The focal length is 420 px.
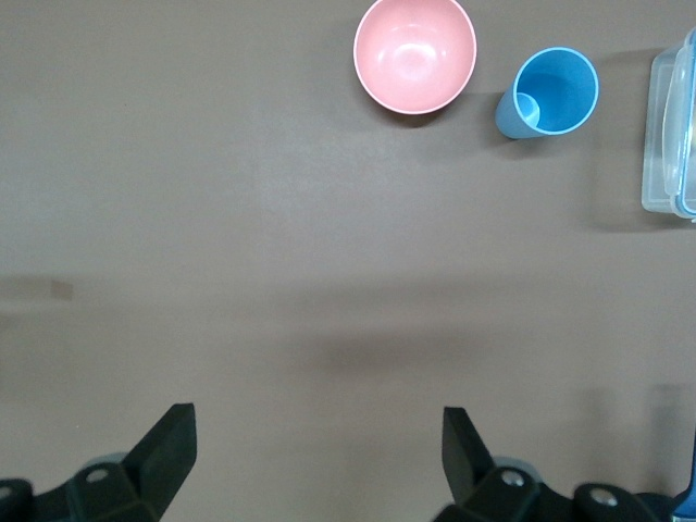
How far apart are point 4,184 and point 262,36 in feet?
1.28

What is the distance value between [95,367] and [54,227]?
0.20m

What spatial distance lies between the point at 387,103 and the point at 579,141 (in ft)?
0.81

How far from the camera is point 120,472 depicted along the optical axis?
4.31 inches

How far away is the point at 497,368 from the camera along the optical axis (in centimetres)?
55.4

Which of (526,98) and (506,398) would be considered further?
(506,398)

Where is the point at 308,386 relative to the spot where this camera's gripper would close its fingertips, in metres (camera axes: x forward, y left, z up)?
(0.402, 0.046, -0.107)

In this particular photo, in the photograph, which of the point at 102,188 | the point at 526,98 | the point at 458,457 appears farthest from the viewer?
the point at 102,188

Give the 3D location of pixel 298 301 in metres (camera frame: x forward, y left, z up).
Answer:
(0.552, 0.068, -0.051)

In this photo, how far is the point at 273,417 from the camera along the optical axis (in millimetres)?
573

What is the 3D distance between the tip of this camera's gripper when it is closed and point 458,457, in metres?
0.06

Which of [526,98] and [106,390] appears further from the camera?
[106,390]

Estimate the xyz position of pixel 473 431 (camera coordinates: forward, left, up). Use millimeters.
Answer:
(129, -38, -52)

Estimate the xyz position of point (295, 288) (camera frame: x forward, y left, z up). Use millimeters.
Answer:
(550, 72, -34)

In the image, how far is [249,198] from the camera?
1.767 feet

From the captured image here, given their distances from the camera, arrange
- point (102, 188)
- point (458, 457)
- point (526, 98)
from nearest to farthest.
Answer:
1. point (458, 457)
2. point (526, 98)
3. point (102, 188)

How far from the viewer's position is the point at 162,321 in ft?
1.84

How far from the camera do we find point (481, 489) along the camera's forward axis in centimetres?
10.1

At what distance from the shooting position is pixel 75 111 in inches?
20.99

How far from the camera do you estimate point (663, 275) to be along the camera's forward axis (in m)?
0.53

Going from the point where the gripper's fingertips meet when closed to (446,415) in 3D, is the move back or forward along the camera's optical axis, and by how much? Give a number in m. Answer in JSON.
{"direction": "back", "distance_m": 0.020}

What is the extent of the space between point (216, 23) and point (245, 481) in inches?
23.88

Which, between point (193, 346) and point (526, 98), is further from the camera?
point (193, 346)

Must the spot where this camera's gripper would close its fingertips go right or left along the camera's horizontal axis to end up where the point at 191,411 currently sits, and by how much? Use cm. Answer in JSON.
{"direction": "left", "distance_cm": 4.5}

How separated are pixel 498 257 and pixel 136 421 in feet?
1.77

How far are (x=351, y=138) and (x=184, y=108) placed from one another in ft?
0.71

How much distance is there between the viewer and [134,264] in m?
0.55
